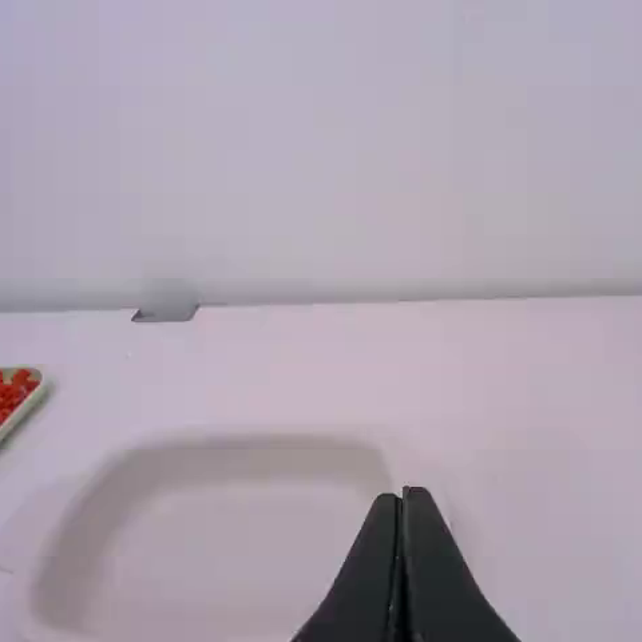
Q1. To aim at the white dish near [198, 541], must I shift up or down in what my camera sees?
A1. down

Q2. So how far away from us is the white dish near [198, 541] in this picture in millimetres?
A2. 315 mm

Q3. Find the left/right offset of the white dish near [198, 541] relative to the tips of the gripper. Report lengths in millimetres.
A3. left: 123 mm

